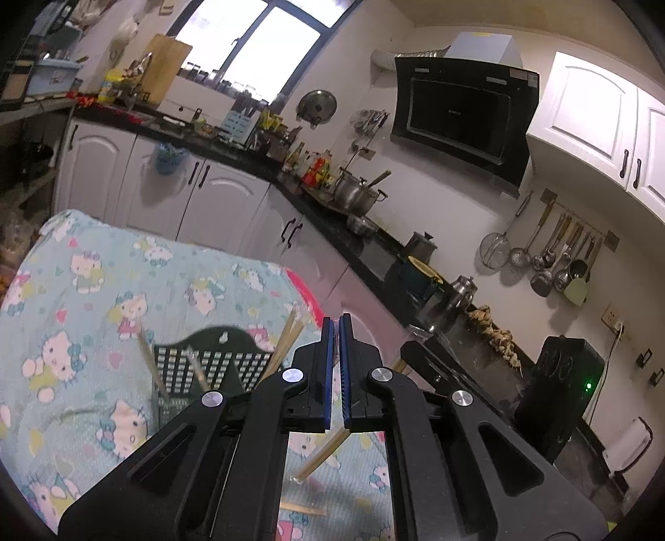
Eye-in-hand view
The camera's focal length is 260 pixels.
measured depth of the spot at pixel (134, 366)	27.8 centimetres.
camera range to the spot at pixel (201, 166)	111.9 centimetres.
camera range to the spot at pixel (255, 189)	135.2 centimetres.
the spot at pixel (478, 169) observed depth	108.4 centimetres.
depth to the spot at pixel (310, 446)	34.2 centimetres.
